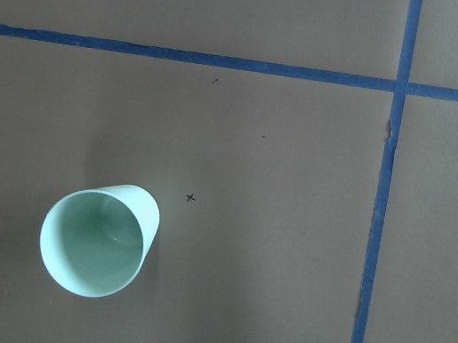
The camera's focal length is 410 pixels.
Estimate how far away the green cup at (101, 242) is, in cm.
32.9
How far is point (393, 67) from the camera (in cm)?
35.1
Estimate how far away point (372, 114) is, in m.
0.354
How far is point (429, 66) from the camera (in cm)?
34.9
